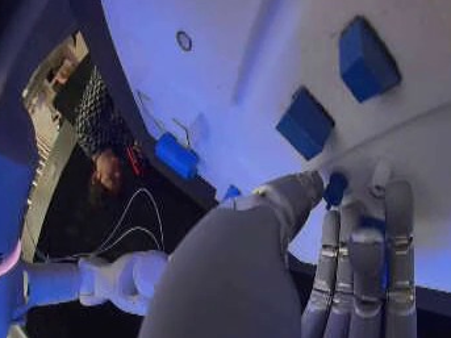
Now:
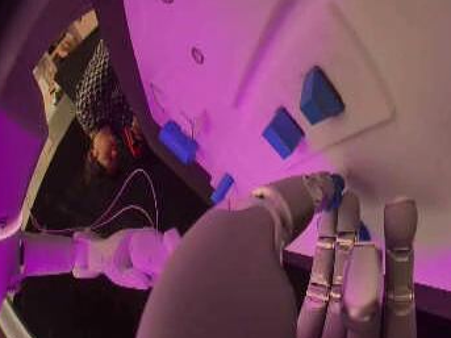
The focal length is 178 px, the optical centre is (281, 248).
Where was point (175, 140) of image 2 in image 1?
[173, 153]
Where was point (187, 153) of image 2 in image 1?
[187, 167]
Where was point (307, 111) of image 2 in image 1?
[350, 80]
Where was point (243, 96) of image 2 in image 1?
[247, 84]
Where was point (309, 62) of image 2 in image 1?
[345, 14]
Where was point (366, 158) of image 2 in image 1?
[418, 153]
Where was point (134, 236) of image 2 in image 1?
[138, 260]
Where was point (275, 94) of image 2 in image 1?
[292, 71]
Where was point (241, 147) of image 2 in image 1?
[247, 153]
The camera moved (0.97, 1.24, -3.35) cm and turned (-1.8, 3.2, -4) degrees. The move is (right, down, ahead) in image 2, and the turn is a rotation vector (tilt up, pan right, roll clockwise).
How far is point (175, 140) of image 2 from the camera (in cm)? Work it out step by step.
Match in image 1: (173, 153)
Lens distortion: too large to triangulate
Depth by eye ≈ 21.9 cm
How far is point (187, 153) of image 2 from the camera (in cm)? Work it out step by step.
Match in image 1: (187, 167)
Lens distortion: too large to triangulate
Depth by eye ≈ 23.3 cm
